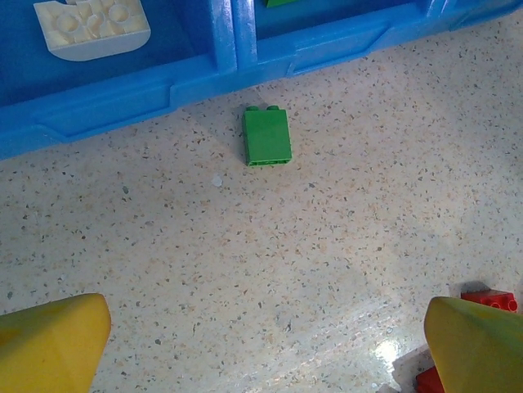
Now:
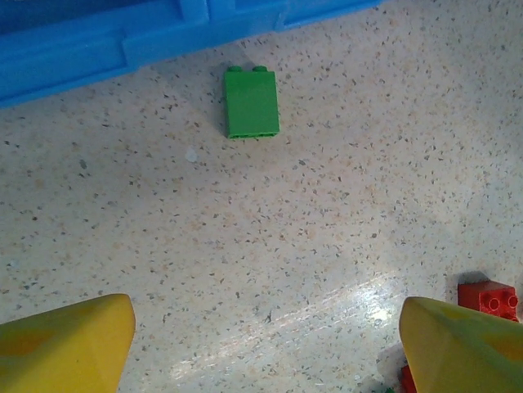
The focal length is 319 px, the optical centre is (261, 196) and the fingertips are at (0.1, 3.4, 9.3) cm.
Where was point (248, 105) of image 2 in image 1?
[264, 137]
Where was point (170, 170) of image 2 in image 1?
[199, 194]
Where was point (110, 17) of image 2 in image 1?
[162, 70]
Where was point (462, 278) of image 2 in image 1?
[464, 287]
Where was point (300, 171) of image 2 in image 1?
[310, 193]
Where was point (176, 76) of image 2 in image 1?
[204, 116]
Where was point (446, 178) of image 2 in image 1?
[439, 196]
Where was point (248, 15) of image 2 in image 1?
[266, 65]
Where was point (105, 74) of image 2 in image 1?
[151, 114]
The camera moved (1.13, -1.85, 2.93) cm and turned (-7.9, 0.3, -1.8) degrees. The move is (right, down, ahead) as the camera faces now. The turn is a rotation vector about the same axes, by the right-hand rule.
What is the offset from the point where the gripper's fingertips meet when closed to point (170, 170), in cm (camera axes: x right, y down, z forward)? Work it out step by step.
Match in image 1: (199, 194)
Lens distortion: small
Corrected for the turn = (199, 194) rotated by (7.9, -0.3, 1.8) degrees = (197, 148)
Shift in x = 197 - 170 = 27 px
Pixels from centre = 197 - 261 = -64 px
Depth = (focal length * move right - pixels from centre * move ahead) / shift = (319 * 1.13 - (-64) * 2.93) / 27 = (360.47 - (-187.52)) / 27 = 547.99 / 27 = 20.3 cm
Right of the camera = (x - centre x) * depth / focal length = (170 - 261) * 20.3 / 319 = -5.8 cm
Down from the camera = (y - centre y) * depth / focal length = (170 - 196) * 20.3 / 319 = -1.7 cm
Offset = (right, down, depth) - fingertips = (-5.8, -1.7, 20.3) - (0.1, 3.4, 9.3) = (-5.9, -5.1, 11.0) cm
Would closing now pinch that exact spot? no
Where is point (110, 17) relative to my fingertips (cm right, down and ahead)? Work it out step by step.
Match in image 1: (162, 70)
Lens distortion: small
Corrected for the turn = (162, 70) rotated by (7.9, -0.3, 1.8) degrees = (158, 12)
Shift in x = 158 - 110 = 48 px
Pixels from centre = 158 - 261 = -103 px
Depth = (focal length * move right - pixels from centre * move ahead) / shift = (319 * 1.13 - (-103) * 2.93) / 48 = (360.47 - (-301.79)) / 48 = 662.26 / 48 = 13.8 cm
Right of the camera = (x - centre x) * depth / focal length = (110 - 261) * 13.8 / 319 = -6.5 cm
Down from the camera = (y - centre y) * depth / focal length = (17 - 196) * 13.8 / 319 = -7.7 cm
Offset = (right, down, depth) - fingertips = (-6.5, -7.7, 13.8) - (0.1, 3.4, 9.3) = (-6.6, -11.1, 4.5) cm
Would closing now pinch that exact spot? no
